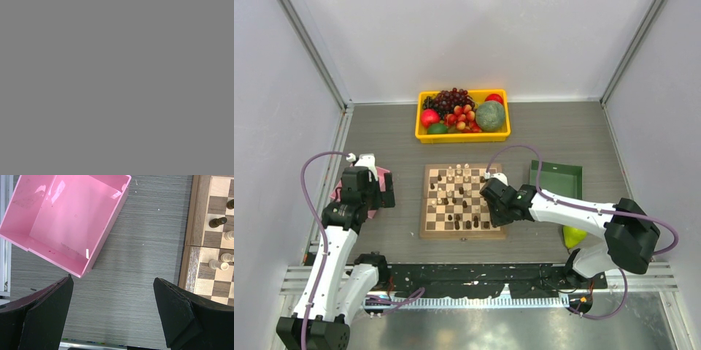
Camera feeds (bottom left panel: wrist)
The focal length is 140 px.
Distance from camera: which is greater, the spot at pixel (56, 325) or the pink tray at (69, 215)? Reply in plain English.
It's the pink tray at (69, 215).
Distance from camera: which is greater, the spot at pixel (138, 207) or the spot at pixel (50, 331)? Reply in plain English.
It's the spot at pixel (138, 207).
Distance from camera: which is greater, the spot at pixel (118, 260) or the spot at pixel (27, 343)? Reply in plain English.
It's the spot at pixel (118, 260).
what depth is the spot at pixel (150, 314) at
Reply in plain English.
The spot at pixel (150, 314) sits about 29.4 cm away.
how far away is the spot at pixel (85, 299) from the camera in this shot
Reply in plain English.
Maybe 29.6 cm.
Calculate the distance from the pink tray at (69, 215) to the spot at pixel (56, 325). Reply in plain English.
~22.7 cm
